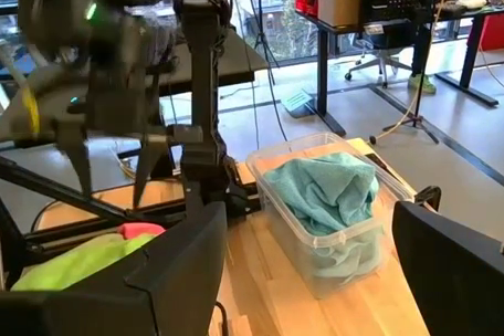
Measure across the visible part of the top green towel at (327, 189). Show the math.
Real size ≈ 13.7 cm
Edges: (289, 207), (373, 169)
Size in pixels = √((373 - 289)² + (207 - 169)²) = 92 px
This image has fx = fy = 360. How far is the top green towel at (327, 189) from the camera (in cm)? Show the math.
Depth = focal length · real size / size in pixels = 360 · 13.7 / 92 = 53.6 cm
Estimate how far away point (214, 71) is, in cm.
62.7
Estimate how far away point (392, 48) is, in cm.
254.4
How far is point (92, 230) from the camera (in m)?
0.697
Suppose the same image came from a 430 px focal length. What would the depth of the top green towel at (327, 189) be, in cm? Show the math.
Depth = focal length · real size / size in pixels = 430 · 13.7 / 92 = 64.0 cm
